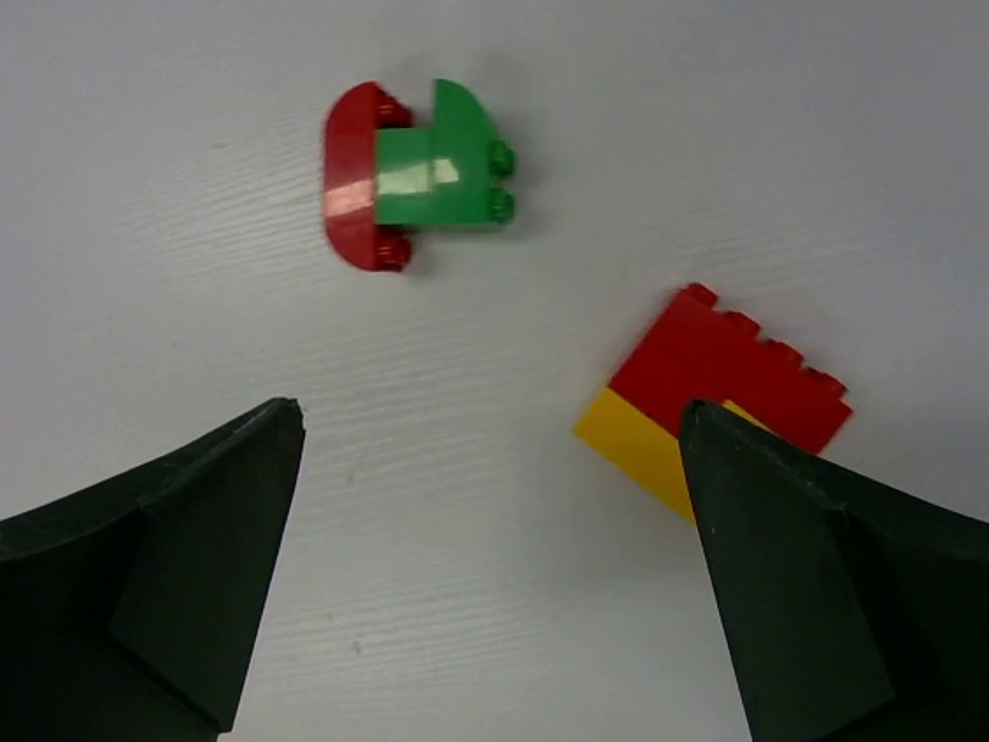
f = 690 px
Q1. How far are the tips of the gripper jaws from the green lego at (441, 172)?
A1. around 101 millimetres

